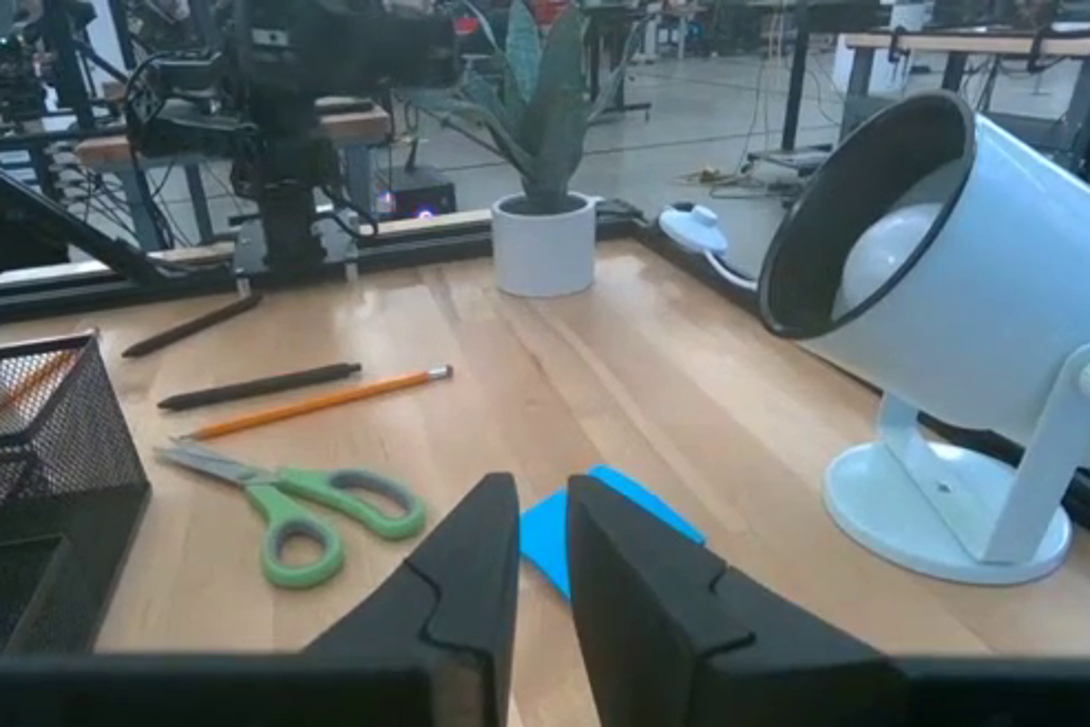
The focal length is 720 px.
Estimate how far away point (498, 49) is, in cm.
59.0
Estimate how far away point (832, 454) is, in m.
0.408
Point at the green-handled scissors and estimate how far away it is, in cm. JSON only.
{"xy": [321, 487], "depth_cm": 39.9}
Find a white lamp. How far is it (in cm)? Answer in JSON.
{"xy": [965, 277], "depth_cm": 24.5}
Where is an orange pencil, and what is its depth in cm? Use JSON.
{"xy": [401, 383], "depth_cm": 51.3}
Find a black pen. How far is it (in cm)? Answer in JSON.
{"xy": [284, 383], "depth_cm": 52.4}
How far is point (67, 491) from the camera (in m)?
0.333
